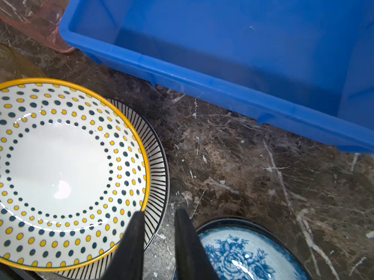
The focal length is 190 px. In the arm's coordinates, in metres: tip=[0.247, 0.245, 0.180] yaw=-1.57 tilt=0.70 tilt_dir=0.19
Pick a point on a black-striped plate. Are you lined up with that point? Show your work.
Black-striped plate: pixel (159, 156)
Spot straight below the gripper: (177, 180)
Offset right in the picture ≈ -0.018 m
Offset up in the picture ≈ 0.030 m
Picture right, in the arm's axes = (cos(yaw), sin(yaw)) = (cos(-1.57), sin(-1.57)) = (0.001, -1.000)
Picture up, in the arm's axes = (-sin(yaw), cos(yaw)) = (1.000, 0.001)
Move = offset right × picture right + offset up × picture up = -0.018 × (0.001, -1.000) + 0.030 × (1.000, 0.001) = (0.030, 0.018) m
New position = tip + move = (0.247, 0.245) + (0.030, 0.018) = (0.277, 0.263) m
Distance to move = √(0.030² + 0.018²) = 0.035 m
Lined up (within 0.02 m)? 0.035 ≥ 0.02, so no
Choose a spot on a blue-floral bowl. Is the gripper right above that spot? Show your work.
Blue-floral bowl: pixel (239, 256)
Spot straight below the gripper: (177, 180)
Offset right in the picture ≈ 0.065 m
Offset up in the picture ≈ -0.066 m
Picture right, in the arm's axes = (cos(yaw), sin(yaw)) = (cos(-1.57), sin(-1.57)) = (0.001, -1.000)
Picture up, in the arm's axes = (-sin(yaw), cos(yaw)) = (1.000, 0.001)
Move = offset right × picture right + offset up × picture up = 0.065 × (0.001, -1.000) + (-0.066) × (1.000, 0.001) = (-0.066, -0.065) m
New position = tip + move = (0.247, 0.245) + (-0.066, -0.065) = (0.181, 0.180) m
Distance to move = √((-0.066)² + (-0.065)²) = 0.093 m
Lined up (within 0.02 m)? 0.093 ≥ 0.02, so no
